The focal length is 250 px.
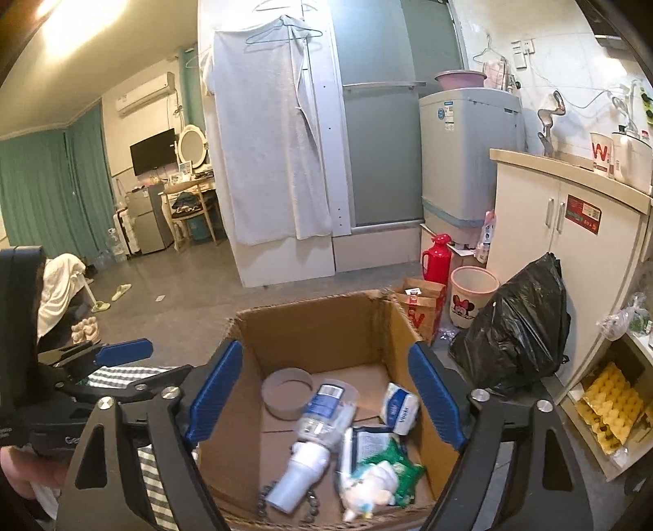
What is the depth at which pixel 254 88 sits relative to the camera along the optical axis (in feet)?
3.273

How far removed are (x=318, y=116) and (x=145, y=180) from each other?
2.647 m

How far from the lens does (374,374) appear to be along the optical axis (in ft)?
1.233

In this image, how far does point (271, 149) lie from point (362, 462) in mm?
1320

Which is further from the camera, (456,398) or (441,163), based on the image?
(441,163)

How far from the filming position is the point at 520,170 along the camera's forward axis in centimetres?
67.0

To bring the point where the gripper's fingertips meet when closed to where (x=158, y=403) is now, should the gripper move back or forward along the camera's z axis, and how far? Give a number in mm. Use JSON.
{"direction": "back", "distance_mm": 65}

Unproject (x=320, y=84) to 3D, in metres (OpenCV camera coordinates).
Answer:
(-0.028, -1.020, 1.081)

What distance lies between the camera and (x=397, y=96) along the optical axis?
3.734ft

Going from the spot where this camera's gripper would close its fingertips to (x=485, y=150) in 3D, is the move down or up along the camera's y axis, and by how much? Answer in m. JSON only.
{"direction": "up", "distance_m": 0.580}

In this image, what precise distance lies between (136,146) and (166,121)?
537mm

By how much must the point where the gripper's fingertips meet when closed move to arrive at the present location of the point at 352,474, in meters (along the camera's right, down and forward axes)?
(0.026, 0.170, 0.071)

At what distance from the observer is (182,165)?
2384 mm

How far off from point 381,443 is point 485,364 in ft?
2.290

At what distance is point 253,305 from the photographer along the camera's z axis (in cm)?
141.2

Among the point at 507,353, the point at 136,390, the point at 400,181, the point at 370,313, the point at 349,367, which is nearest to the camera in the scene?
the point at 136,390

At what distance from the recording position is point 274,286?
1565 mm

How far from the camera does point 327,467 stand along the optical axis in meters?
0.246

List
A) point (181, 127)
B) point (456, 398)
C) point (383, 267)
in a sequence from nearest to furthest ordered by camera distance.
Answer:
1. point (456, 398)
2. point (383, 267)
3. point (181, 127)

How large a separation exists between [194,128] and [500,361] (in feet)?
10.632

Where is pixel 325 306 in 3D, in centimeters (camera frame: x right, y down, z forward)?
(-0.1, 4.3, 33.4)

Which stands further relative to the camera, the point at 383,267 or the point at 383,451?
the point at 383,267

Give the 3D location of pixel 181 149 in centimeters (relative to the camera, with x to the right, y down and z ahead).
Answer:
(-167.9, -144.4, 231.7)

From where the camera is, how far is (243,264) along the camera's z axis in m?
1.493

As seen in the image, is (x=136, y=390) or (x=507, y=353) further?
(x=507, y=353)

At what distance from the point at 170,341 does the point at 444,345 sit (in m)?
1.392

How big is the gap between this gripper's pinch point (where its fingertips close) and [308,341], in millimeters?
238
